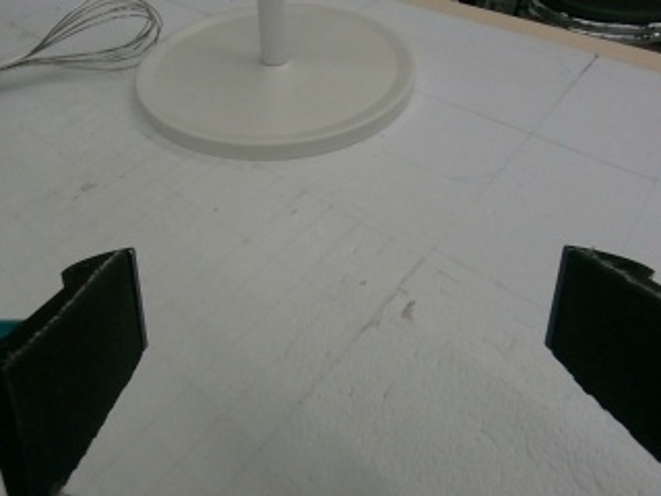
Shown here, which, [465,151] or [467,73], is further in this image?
[467,73]

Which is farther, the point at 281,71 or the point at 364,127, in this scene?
the point at 281,71

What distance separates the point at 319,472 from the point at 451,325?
8.4 cm

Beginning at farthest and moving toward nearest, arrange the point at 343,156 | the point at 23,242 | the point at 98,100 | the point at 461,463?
1. the point at 98,100
2. the point at 343,156
3. the point at 23,242
4. the point at 461,463

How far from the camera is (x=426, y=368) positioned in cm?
18.9

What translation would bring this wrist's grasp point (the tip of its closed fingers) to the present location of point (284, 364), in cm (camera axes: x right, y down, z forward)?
(-2.0, 4.3, 7.6)

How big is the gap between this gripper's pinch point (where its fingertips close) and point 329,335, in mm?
91

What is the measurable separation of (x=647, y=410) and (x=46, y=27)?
516 millimetres

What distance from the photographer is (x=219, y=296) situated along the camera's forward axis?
0.210m

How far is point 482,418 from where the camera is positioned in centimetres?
17.6

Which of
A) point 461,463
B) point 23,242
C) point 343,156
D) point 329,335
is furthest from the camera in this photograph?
point 343,156

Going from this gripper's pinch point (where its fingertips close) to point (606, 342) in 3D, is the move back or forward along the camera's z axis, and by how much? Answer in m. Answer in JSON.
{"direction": "back", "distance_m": 0.032}

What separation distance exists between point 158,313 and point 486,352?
0.147m

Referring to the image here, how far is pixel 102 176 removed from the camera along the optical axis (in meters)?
0.265

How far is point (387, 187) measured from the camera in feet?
0.855

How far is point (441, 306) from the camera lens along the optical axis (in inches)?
8.22

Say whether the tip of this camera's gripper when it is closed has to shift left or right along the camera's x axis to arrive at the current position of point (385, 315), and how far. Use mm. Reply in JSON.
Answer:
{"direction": "right", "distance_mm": 24}

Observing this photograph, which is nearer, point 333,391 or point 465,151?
point 333,391

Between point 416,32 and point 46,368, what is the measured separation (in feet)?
1.321

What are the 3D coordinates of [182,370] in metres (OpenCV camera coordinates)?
(-0.062, 0.052, 0.185)

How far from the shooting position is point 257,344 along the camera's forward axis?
0.194m

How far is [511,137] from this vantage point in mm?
292

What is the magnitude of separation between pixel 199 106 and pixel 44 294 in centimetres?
15.6

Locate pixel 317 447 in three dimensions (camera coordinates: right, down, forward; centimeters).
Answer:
(-0.5, 7.4, 16.7)

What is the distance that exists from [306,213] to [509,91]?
0.607ft

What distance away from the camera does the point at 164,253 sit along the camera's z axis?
22.7 centimetres

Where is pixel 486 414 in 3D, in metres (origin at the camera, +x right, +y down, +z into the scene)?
(0.060, 0.064, 0.177)
